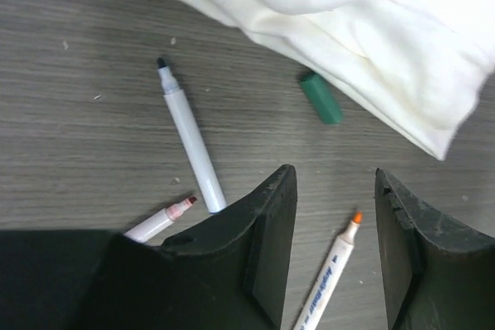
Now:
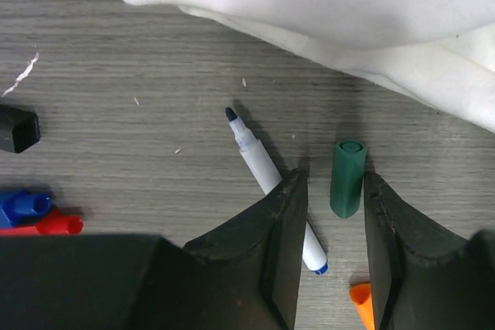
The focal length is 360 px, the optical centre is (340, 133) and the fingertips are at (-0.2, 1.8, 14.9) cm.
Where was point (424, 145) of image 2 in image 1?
[303, 103]
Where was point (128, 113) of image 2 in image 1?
[52, 55]
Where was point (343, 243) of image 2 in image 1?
[238, 190]
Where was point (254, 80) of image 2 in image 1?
[182, 40]
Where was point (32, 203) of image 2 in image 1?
out of view
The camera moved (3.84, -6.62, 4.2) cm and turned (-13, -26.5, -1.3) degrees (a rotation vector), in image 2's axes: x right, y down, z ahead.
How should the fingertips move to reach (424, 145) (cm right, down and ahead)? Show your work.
Same point in image 1: (303, 103)
Lens distortion: small
Without the rotation = (303, 103) rotated by (13, 26.5, 1.3) degrees = (481, 12)
Disparity in y = 12 - 145 = -133 px
Pixels from centre = 12 - 133 = -121 px
Depth = (focal length × move down - pixels from centre × move ahead) / disparity = (360 × (-6.62) - (-121) × 4.2) / (-133) = (-2383.2 - (-508.2)) / (-133) = -1875 / (-133) = 14.1 cm
Right of the camera = (x - centre x) × depth / focal length = (424 - 340) × 14.1 / 360 = 3.3 cm
Down from the camera = (y - centre y) × depth / focal length = (145 - 133) × 14.1 / 360 = 0.5 cm
Offset = (right, down, depth) - fingertips = (3.3, 0.5, 14.1) - (-0.2, 1.8, 14.9) = (3.5, -1.3, -0.8) cm
Is that point where the fingertips would close? maybe
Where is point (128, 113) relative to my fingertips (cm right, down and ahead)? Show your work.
Same point in image 1: (52, 55)
Lens distortion: small
Without the rotation = (52, 55) rotated by (13, 26.5, 1.3) degrees = (255, -15)
Disparity in y = -15 - 113 = -128 px
Pixels from centre = -15 - 133 = -148 px
Depth = (focal length × move down - pixels from centre × move ahead) / disparity = (360 × (-6.62) - (-148) × 4.2) / (-128) = (-2383.2 - (-621.6)) / (-128) = -1761.6 / (-128) = 13.8 cm
Right of the camera = (x - centre x) × depth / focal length = (128 - 340) × 13.8 / 360 = -8.1 cm
Down from the camera = (y - centre y) × depth / focal length = (113 - 133) × 13.8 / 360 = -0.8 cm
Offset = (right, down, depth) - fingertips = (-8.1, -0.8, 13.8) - (-0.2, 1.8, 14.9) = (-7.9, -2.6, -1.1) cm
Is that point where the fingertips would close? no
